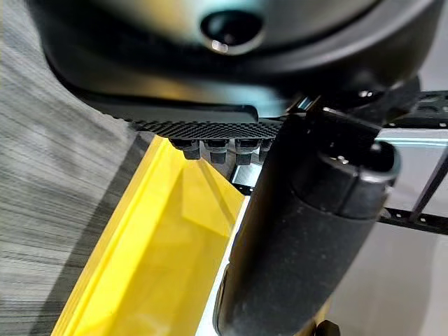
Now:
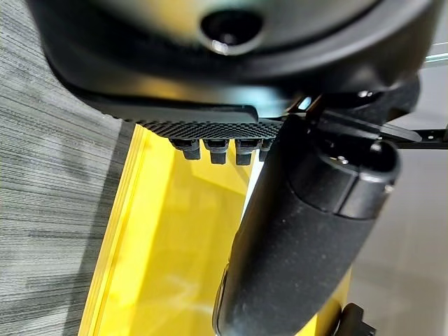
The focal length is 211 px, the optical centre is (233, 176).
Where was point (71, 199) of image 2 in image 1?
[56, 224]
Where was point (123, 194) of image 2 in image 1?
[112, 228]
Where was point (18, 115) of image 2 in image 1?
[26, 138]
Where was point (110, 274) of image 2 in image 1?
[83, 310]
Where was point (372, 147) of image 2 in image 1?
on the gripper
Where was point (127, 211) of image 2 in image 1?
[113, 246]
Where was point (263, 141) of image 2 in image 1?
on the gripper
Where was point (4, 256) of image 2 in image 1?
out of view
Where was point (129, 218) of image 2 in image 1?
[113, 253]
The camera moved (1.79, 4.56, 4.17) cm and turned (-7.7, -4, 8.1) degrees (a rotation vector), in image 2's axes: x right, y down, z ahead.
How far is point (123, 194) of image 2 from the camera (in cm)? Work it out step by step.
In image 1: (112, 228)
Lens distortion: small
Corrected for the turn = (112, 228) rotated by (7.7, 4, -8.1) degrees = (140, 212)
Shift in y = 212 - 194 = 18 px
Pixels from centre = 212 - 176 = 36 px
Depth = (focal length * move down - pixels from centre * move ahead) / shift = (211 * 4.56 - 36 * 4.17) / 18 = (962.16 - 150.12) / 18 = 812.04 / 18 = 45.1 cm
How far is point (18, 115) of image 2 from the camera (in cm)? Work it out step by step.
In image 1: (26, 138)
Lens distortion: small
Corrected for the turn = (26, 138) rotated by (7.7, 4, -8.1) degrees = (44, 139)
Shift in x = 44 - 18 = 26 px
Pixels from centre = 44 - 233 = -189 px
Depth = (focal length * move right - pixels from centre * move ahead) / shift = (211 * 1.79 - (-189) * 4.17) / 26 = (377.69 - (-788.13)) / 26 = 1165.82 / 26 = 44.8 cm
